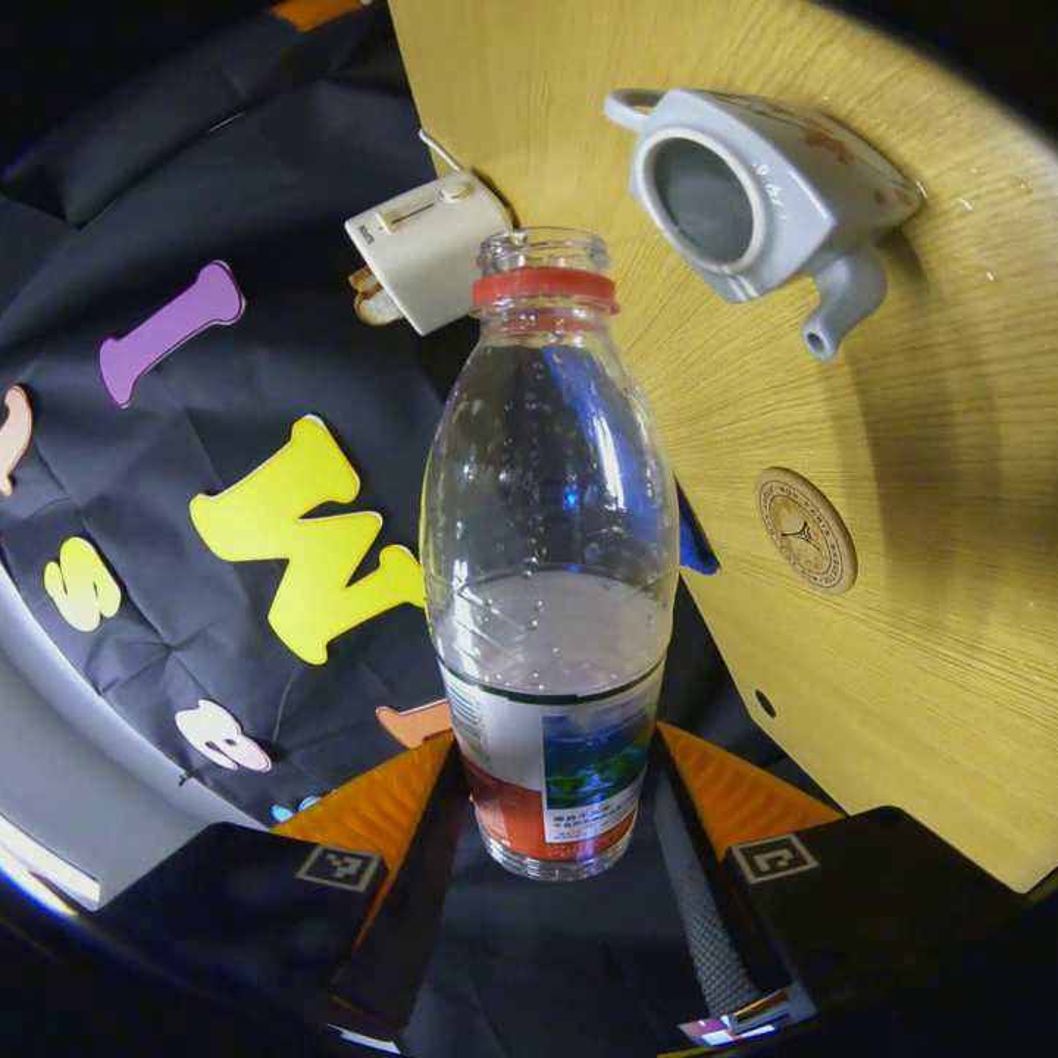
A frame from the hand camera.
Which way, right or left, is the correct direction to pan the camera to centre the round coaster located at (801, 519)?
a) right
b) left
a

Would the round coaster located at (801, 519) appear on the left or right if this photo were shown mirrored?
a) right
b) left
b

